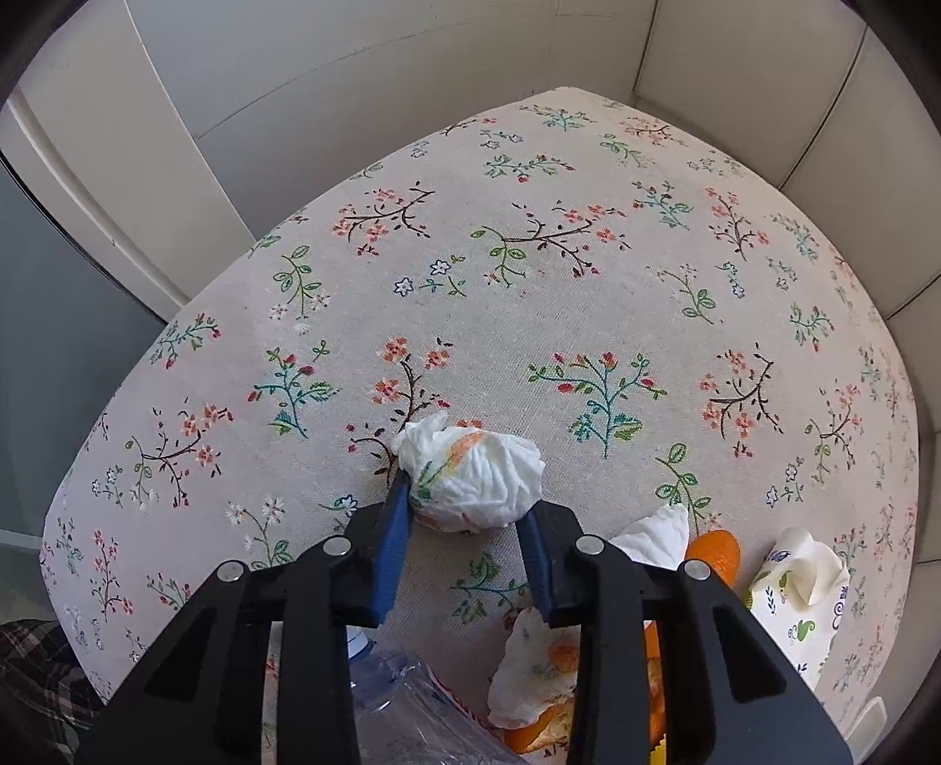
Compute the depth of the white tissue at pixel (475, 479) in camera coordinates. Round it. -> 4 in.
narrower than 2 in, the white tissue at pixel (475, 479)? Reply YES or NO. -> YES.
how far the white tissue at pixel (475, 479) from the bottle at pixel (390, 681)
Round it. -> 3 in.
